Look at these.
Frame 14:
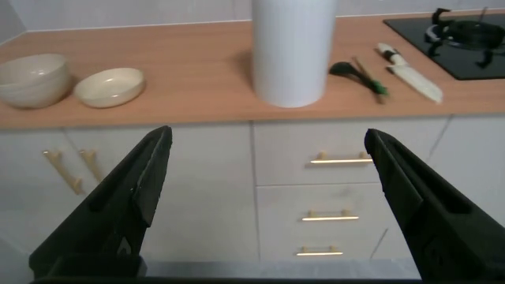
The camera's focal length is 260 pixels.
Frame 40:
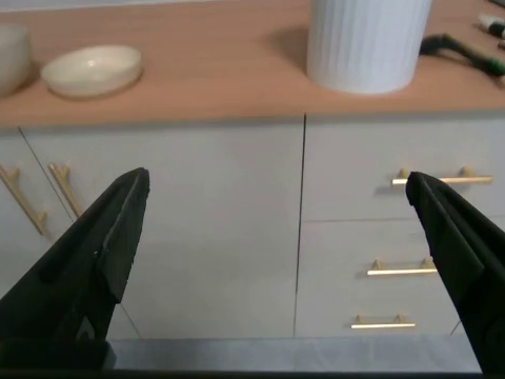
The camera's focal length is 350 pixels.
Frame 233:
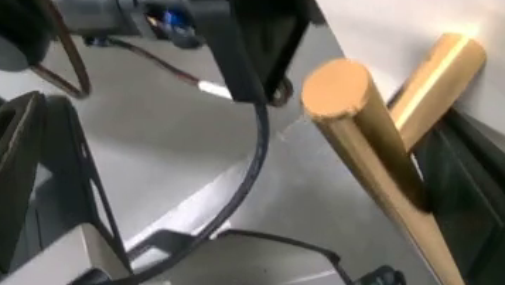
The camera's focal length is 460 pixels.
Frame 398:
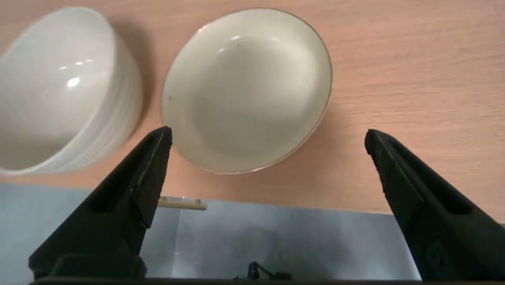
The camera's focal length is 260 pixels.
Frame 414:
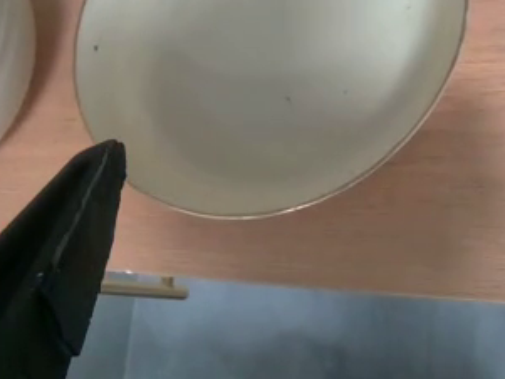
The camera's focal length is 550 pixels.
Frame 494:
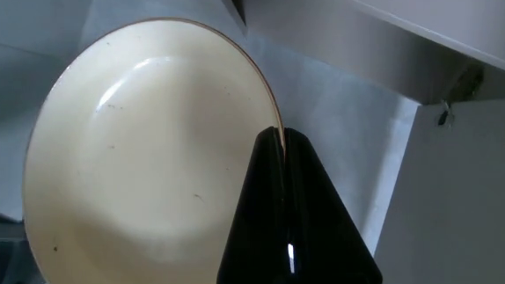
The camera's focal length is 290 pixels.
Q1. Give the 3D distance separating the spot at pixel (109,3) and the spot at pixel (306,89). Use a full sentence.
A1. From the spot at pixel (109,3) to the spot at pixel (306,89) it is 21.5 inches.

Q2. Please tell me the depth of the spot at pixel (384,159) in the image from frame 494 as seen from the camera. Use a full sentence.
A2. In camera coordinates, the spot at pixel (384,159) in the image from frame 494 has a depth of 27.8 inches.

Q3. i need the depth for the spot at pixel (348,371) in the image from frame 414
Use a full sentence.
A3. The spot at pixel (348,371) in the image from frame 414 is at a depth of 35.4 inches.

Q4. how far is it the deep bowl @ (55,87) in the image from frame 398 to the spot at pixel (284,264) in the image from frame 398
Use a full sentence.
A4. The distance of the deep bowl @ (55,87) in the image from frame 398 from the spot at pixel (284,264) in the image from frame 398 is about 33.1 inches.

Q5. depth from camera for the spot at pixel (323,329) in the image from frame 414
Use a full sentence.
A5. The range from the camera to the spot at pixel (323,329) in the image from frame 414 is 36.3 inches.

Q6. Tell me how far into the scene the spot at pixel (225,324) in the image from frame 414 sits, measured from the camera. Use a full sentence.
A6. The spot at pixel (225,324) in the image from frame 414 has a depth from the camera of 38.7 inches.

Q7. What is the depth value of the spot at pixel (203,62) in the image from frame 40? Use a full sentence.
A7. The spot at pixel (203,62) in the image from frame 40 is at a depth of 18.6 inches.

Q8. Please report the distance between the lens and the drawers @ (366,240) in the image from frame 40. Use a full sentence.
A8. The camera's distance to the drawers @ (366,240) in the image from frame 40 comes out to 21.3 inches.

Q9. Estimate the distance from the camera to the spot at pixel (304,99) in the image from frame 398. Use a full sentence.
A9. The camera's distance to the spot at pixel (304,99) in the image from frame 398 comes out to 7.8 inches.

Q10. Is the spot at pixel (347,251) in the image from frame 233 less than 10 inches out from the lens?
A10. Nope.

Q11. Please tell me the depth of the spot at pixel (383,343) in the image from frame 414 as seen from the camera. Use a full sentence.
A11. The spot at pixel (383,343) in the image from frame 414 is at a depth of 34.8 inches.

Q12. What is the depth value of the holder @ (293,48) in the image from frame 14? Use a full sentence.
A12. The holder @ (293,48) in the image from frame 14 sits 14.2 inches from the camera.

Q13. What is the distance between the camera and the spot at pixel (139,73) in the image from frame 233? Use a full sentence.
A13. The camera is separated from the spot at pixel (139,73) in the image from frame 233 by 28.1 inches.

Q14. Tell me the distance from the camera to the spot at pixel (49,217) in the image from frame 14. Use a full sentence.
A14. The picture puts the spot at pixel (49,217) in the image from frame 14 at a depth of 26.6 inches.

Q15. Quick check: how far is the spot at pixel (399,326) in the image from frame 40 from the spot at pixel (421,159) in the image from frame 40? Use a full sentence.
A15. A straight line from the spot at pixel (399,326) in the image from frame 40 to the spot at pixel (421,159) in the image from frame 40 would be 17.0 inches long.

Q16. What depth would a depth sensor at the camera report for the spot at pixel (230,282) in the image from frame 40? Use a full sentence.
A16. As far as I can tell, the spot at pixel (230,282) in the image from frame 40 is 24.8 inches from the camera.

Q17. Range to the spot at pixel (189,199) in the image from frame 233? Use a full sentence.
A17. The camera's distance to the spot at pixel (189,199) in the image from frame 233 comes out to 38.5 inches.

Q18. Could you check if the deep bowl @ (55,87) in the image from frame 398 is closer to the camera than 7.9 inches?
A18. Nope.

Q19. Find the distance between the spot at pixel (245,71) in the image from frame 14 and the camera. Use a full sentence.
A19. In camera coordinates, the spot at pixel (245,71) in the image from frame 14 has a depth of 21.1 inches.

